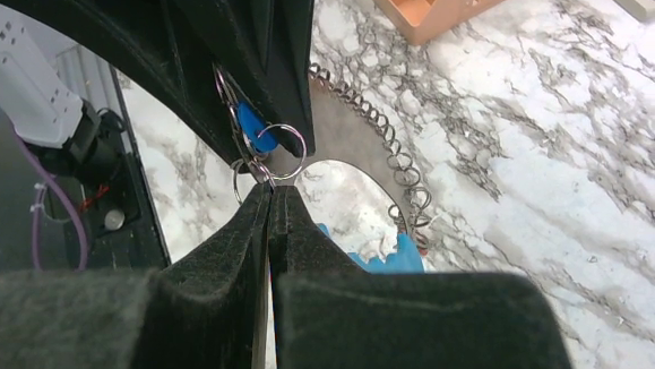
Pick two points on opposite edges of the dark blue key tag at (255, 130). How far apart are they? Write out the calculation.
Actual span ≈ 1.8 cm
Opposite edges: (238, 108), (270, 150)
Span in the image = √((270 − 238)² + (150 − 108)²) = 53 px
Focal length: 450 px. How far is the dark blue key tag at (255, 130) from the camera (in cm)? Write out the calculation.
Distance = focal length × actual span ÷ span in the image = 450 × 1.8 ÷ 53 = 15.3 cm
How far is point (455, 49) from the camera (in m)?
0.609
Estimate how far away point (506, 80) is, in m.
0.567
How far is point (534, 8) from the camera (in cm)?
61.1
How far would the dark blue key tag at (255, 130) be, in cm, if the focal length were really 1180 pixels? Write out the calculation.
Distance = focal length × actual span ÷ span in the image = 1180 × 1.8 ÷ 53 = 40.1 cm
